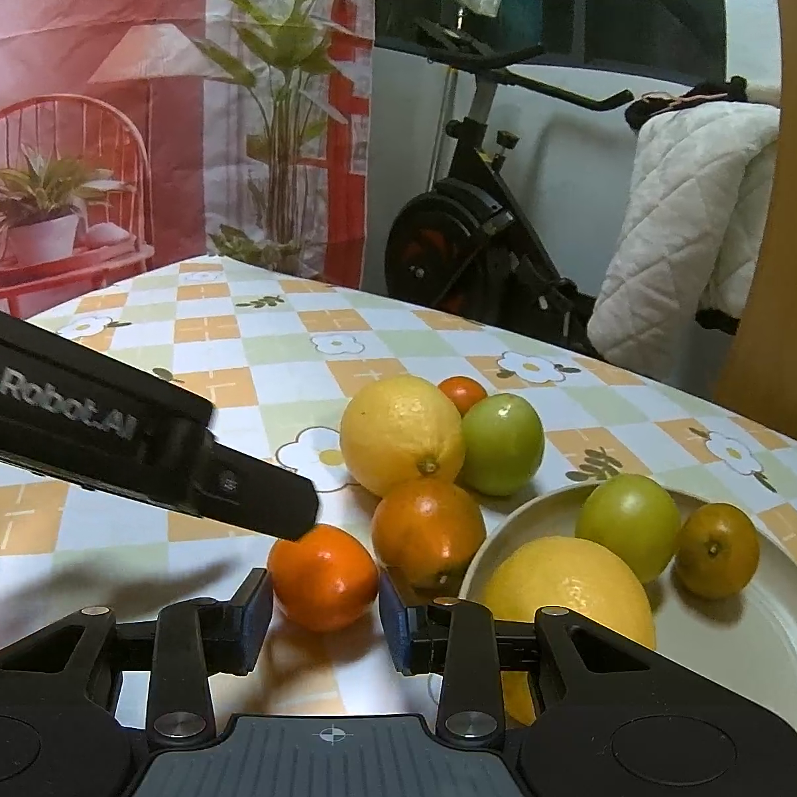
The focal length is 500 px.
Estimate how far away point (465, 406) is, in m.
0.256
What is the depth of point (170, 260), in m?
0.904
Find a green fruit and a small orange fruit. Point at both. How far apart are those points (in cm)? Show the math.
Green fruit: at (502, 426), depth: about 21.7 cm
Small orange fruit: at (325, 575), depth: about 15.9 cm
Difference across the image: about 9.6 cm
Depth difference = 21.7 - 15.9 = 5.8 cm
Straight-line distance = sqrt(difference across the image^2 + depth difference^2) = sqrt(9.6^2 + 5.8^2) = 11.2 cm
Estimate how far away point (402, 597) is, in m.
0.113
